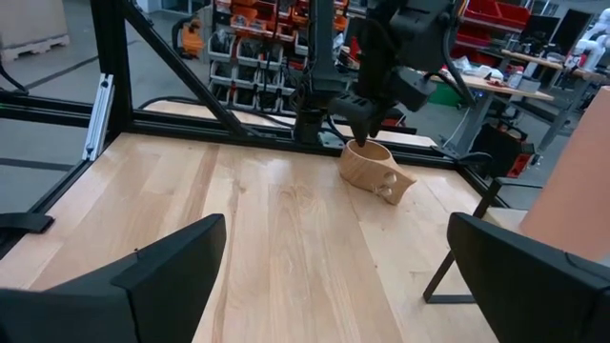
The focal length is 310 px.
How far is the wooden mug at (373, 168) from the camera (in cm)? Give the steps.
True span ≈ 13.3 cm
Edge pixels: (342, 152), (409, 186)
Apparent span = √((409 - 342)² + (186 - 152)²) = 75 px
Depth = focal length × true span / apparent span = 310 × 13.3 / 75 = 55.0 cm
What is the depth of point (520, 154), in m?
2.554
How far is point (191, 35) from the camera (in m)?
3.634
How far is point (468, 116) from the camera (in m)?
3.066
